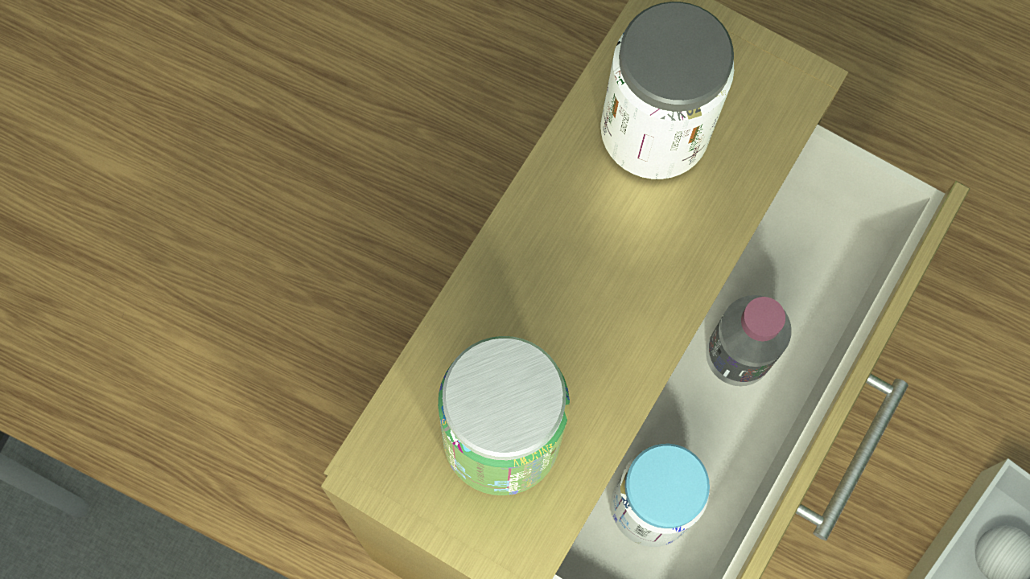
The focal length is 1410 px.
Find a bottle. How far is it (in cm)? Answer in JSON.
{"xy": [748, 340], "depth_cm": 103.2}
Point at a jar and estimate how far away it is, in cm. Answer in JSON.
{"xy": [660, 494], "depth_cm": 98.4}
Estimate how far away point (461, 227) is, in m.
1.476
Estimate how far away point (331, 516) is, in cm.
138.5
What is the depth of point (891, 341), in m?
1.450
